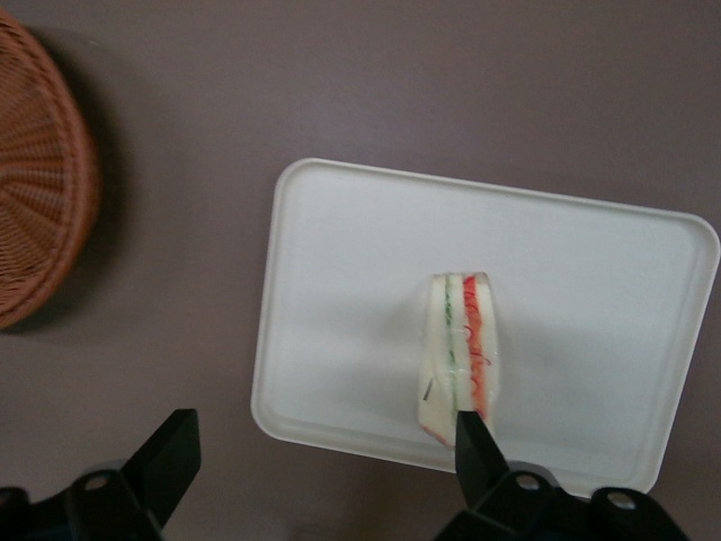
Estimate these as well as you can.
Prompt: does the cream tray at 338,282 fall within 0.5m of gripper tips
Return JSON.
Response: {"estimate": true}

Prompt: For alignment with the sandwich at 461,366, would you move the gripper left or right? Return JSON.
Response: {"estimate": "right"}

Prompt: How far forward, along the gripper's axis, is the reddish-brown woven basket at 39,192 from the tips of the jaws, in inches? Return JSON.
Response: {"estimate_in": 10.1}

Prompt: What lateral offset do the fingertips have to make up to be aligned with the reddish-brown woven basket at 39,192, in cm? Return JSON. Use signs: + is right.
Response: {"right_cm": -28.5}

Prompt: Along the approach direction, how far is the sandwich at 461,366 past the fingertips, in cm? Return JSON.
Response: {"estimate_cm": 17.9}

